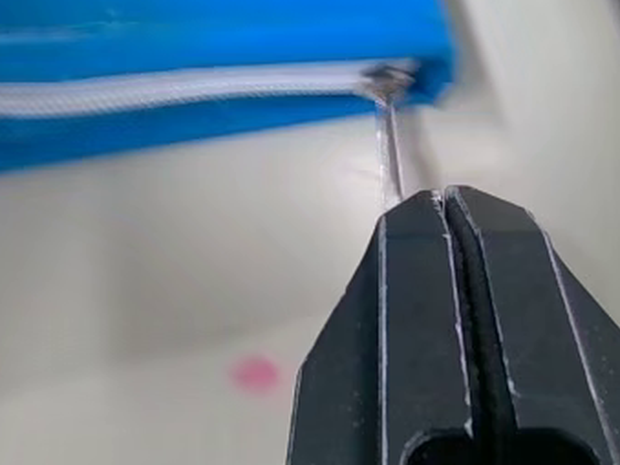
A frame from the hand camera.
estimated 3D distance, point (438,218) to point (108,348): 0.06 m
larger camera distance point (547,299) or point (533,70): point (533,70)
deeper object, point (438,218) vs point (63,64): point (63,64)
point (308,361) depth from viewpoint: 0.07 m
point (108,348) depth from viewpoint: 0.11 m
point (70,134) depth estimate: 0.11 m
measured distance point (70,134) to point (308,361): 0.07 m
